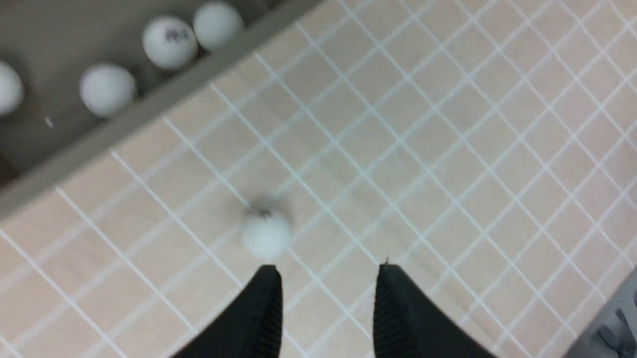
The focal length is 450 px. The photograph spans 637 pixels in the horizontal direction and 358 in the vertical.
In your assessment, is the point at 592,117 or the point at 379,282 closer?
the point at 379,282

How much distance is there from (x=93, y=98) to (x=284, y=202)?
0.16 metres

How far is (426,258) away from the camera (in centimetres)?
39.7

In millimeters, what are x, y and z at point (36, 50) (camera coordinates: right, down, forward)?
(-220, -104, 349)

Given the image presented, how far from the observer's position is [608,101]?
46.4 cm

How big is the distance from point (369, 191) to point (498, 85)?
17.1 centimetres

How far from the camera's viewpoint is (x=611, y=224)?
0.45 meters

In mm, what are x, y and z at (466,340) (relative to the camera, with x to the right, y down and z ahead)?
(26, 28, 81)

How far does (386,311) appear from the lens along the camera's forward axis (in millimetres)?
103

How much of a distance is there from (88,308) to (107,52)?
19.9 centimetres

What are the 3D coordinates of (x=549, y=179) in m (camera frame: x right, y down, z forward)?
(0.221, -0.005, 0.436)

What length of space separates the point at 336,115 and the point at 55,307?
0.869 ft

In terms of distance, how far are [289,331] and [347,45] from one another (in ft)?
0.83

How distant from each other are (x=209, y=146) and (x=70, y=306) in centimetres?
15.6

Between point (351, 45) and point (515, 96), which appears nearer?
point (351, 45)

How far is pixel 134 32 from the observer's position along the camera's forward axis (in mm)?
367

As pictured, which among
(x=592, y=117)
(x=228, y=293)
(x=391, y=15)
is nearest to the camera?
(x=228, y=293)

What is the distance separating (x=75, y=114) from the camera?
1.143 ft

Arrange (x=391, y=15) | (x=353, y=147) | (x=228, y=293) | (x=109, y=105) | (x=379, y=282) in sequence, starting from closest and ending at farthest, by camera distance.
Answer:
(x=379, y=282) < (x=109, y=105) < (x=228, y=293) < (x=353, y=147) < (x=391, y=15)

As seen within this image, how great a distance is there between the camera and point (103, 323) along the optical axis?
0.33 metres

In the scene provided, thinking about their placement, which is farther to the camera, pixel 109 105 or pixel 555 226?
pixel 555 226

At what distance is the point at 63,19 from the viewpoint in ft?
1.17

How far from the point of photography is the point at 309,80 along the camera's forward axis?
39.5 cm
